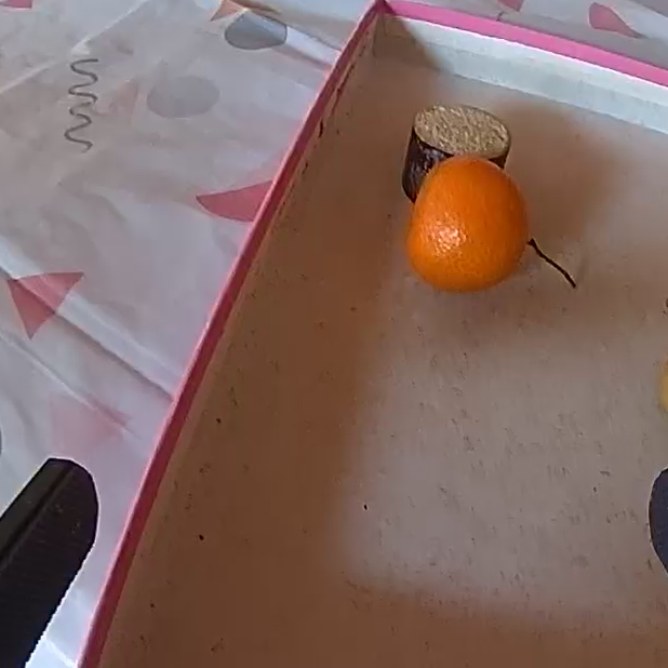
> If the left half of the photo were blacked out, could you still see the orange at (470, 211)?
Yes.
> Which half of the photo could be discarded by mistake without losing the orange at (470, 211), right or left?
Left.
